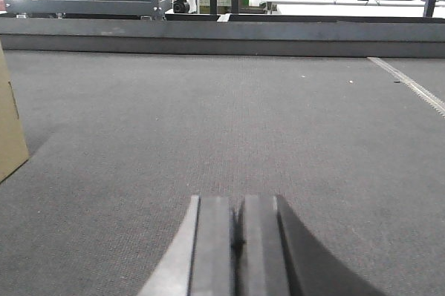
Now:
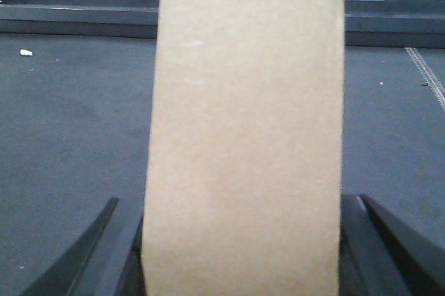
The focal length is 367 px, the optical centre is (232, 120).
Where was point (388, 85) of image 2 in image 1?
[358, 83]
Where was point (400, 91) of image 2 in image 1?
[373, 87]
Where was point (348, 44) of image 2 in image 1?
[309, 55]
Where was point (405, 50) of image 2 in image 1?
[369, 59]
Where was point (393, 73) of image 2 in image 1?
[361, 74]
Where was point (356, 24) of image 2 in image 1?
[317, 33]
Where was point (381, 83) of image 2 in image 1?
[351, 81]
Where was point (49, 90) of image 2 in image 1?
out of view
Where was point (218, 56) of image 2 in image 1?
out of view
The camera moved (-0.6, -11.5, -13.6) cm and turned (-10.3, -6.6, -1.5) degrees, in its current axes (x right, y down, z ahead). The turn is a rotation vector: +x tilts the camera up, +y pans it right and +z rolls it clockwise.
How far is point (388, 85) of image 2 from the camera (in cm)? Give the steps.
Same point in image 1: (358, 83)
Lens distortion: small
Corrected for the turn = (358, 83) rotated by (10.3, 6.6, 1.5) degrees = (415, 15)
Parallax in y = 15 − 85 = -70 px
Pixels from centre = 15 − 120 = -105 px
Depth = (focal length × move down − pixels from centre × move ahead) / parallax = (367 × (-11.5) − (-105) × (-13.6)) / (-70) = (-4220.5 − 1428) / (-70) = -5648.5 / (-70) = 80.7 cm
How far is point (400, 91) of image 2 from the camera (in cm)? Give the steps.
Same point in image 1: (373, 87)
Lens distortion: small
Corrected for the turn = (373, 87) rotated by (10.3, 6.6, 1.5) degrees = (432, 20)
Parallax in y = 20 − 91 = -71 px
Pixels from centre = 20 − 120 = -100 px
Depth = (focal length × move down − pixels from centre × move ahead) / parallax = (367 × (-11.5) − (-100) × (-13.6)) / (-71) = (-4220.5 − 1360) / (-71) = -5580.5 / (-71) = 78.6 cm
